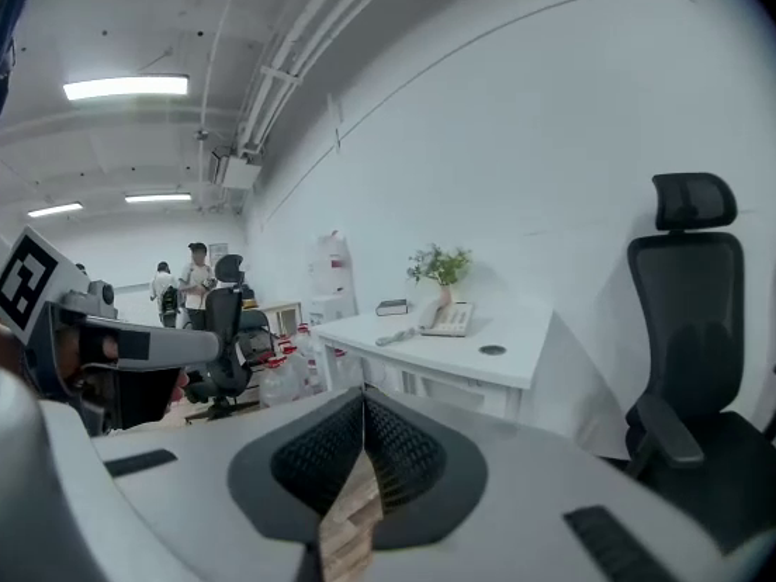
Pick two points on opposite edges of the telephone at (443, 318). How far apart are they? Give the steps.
Real span: about 16.5 cm
Edges: (420, 316), (470, 321)
Span in pixels = sqrt((470 - 420)^2 + (321 - 316)^2) = 50 px
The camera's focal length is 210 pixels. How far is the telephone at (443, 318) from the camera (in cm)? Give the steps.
Distance from the camera = focal length * real span / span in pixels = 210 * 16.5 / 50 = 69.3 cm
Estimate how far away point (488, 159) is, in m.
0.801
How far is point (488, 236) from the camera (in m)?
0.871
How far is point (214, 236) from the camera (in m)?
4.601
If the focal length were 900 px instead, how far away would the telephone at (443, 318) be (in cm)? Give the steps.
Distance from the camera = focal length * real span / span in pixels = 900 * 16.5 / 50 = 297.0 cm
